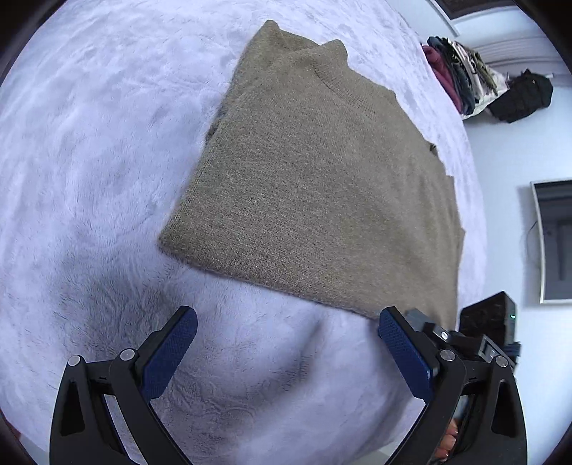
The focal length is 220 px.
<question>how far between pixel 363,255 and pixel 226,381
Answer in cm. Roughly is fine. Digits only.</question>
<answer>15</answer>
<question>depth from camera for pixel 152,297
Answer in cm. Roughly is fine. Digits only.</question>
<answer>11</answer>
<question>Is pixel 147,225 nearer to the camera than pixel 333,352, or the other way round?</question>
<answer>pixel 147,225</answer>
